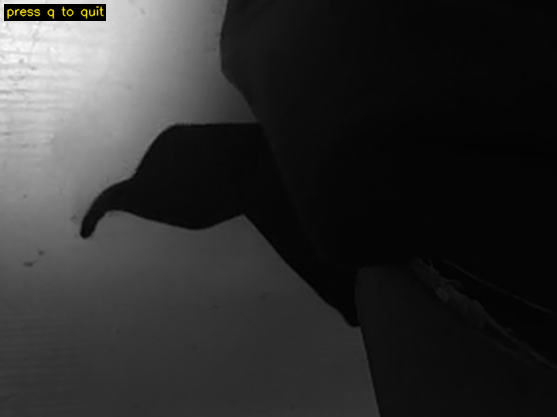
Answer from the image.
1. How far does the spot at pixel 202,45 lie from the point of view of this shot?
Roughly 33.8 centimeters
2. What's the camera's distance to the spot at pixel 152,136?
Roughly 33.0 centimeters
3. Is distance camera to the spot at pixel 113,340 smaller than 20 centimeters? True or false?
False
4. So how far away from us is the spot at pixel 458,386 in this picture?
Roughly 10.1 centimeters
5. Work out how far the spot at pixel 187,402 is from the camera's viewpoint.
Roughly 34.6 centimeters
